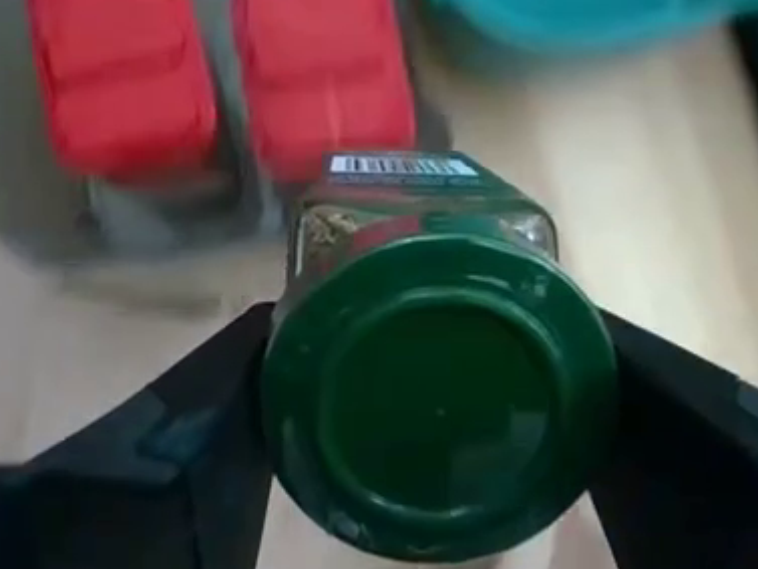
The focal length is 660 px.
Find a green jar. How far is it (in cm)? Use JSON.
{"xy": [441, 374], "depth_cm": 8.1}
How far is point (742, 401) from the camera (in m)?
0.072
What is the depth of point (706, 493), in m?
0.064
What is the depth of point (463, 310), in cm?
8.0
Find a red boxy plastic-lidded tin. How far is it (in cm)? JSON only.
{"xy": [316, 25], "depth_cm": 19.6}
